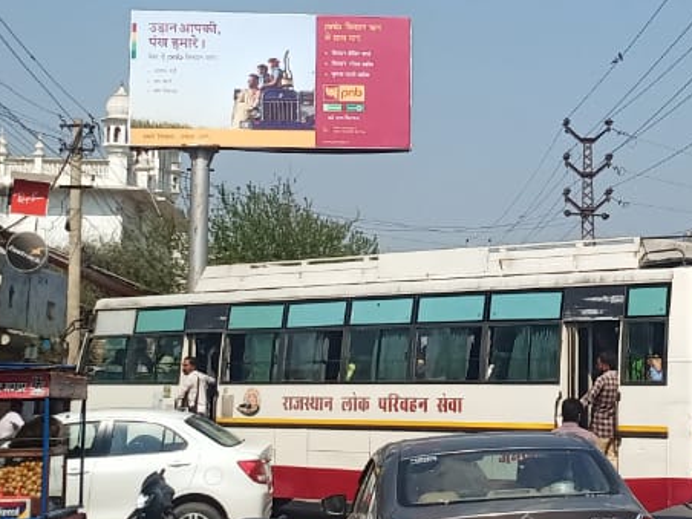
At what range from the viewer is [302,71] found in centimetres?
4044

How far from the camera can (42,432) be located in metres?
14.0

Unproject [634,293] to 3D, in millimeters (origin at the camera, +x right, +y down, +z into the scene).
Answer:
(3257, 392, 16272)

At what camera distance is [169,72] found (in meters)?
40.5

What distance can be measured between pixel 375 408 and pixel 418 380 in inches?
31.0

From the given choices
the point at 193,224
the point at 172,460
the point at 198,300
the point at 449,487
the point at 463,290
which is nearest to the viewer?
the point at 449,487

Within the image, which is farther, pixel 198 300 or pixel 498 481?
pixel 198 300

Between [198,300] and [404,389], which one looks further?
[198,300]

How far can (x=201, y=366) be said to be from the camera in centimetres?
2185

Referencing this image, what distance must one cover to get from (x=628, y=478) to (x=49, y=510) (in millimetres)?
6131

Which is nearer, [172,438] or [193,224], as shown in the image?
[172,438]

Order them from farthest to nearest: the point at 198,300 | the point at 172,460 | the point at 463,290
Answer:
the point at 198,300 → the point at 463,290 → the point at 172,460

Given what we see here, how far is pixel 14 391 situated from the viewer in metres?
12.4

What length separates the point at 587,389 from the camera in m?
16.8

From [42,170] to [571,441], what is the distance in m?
64.6

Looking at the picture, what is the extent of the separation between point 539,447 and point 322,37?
1283 inches

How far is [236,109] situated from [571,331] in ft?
81.2

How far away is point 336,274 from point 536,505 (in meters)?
12.9

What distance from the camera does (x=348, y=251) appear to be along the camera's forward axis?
48386mm

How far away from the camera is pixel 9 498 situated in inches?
531

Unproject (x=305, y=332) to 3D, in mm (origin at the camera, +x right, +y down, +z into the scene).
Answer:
(-527, 994, 20195)

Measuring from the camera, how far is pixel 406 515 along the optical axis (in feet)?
26.2

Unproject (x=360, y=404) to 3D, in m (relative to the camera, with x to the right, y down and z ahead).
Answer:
(0.21, 1.88, 19.20)
